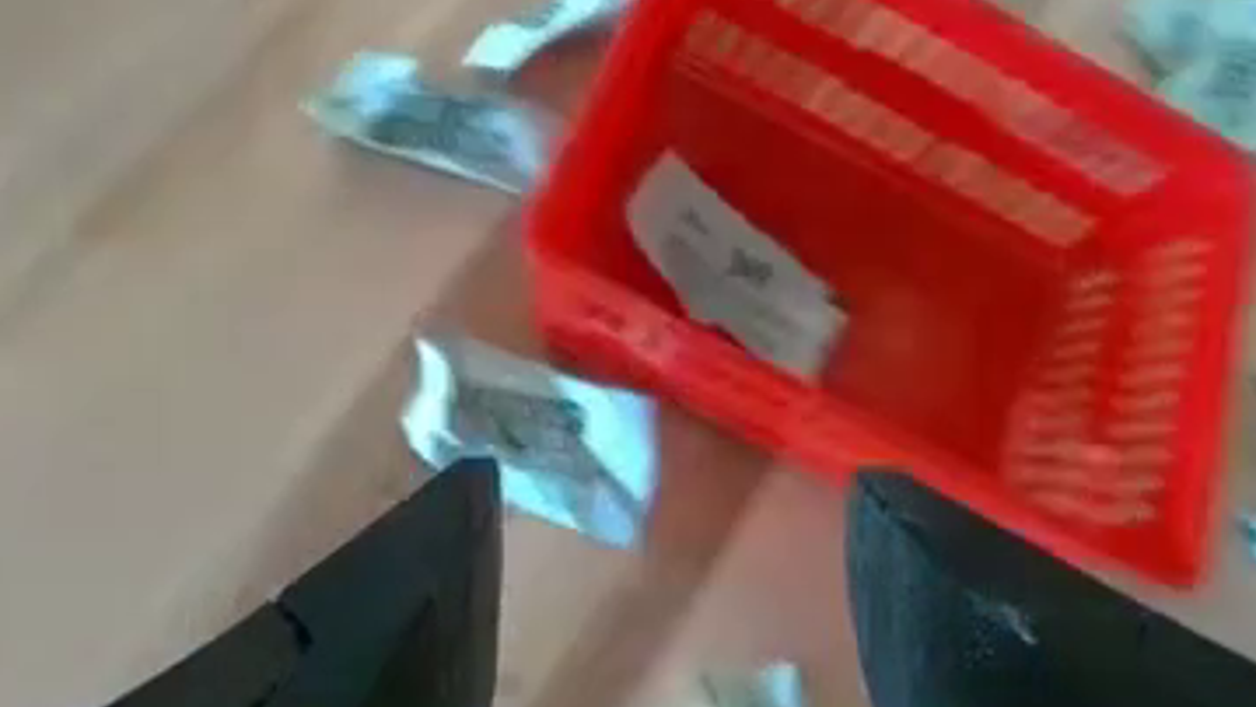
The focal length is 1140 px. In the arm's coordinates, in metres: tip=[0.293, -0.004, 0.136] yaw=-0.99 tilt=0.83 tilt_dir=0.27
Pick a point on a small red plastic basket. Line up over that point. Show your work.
Small red plastic basket: pixel (1016, 211)
Where the gripper would land: (426, 693)
Offset right in the image ~ 0.147 m
Offset up in the image ~ 0.126 m
Image right, in the arm's axes = (cos(yaw), sin(yaw)) = (cos(-0.99), sin(-0.99)) = (0.549, -0.836)
Image up, in the arm's axes = (-sin(yaw), cos(yaw)) = (0.836, 0.549)
Move = offset right * image right + offset up * image up = 0.147 * (0.549, -0.836) + 0.126 * (0.836, 0.549) = (0.186, -0.054) m
Goal = tip + move = (0.293, -0.004) + (0.186, -0.054) = (0.479, -0.058) m
Distance to move = sqrt(0.186**2 + (-0.054)**2) = 0.194 m
Lined up before moving (within 0.02 m)? 0.194 >= 0.02, so no
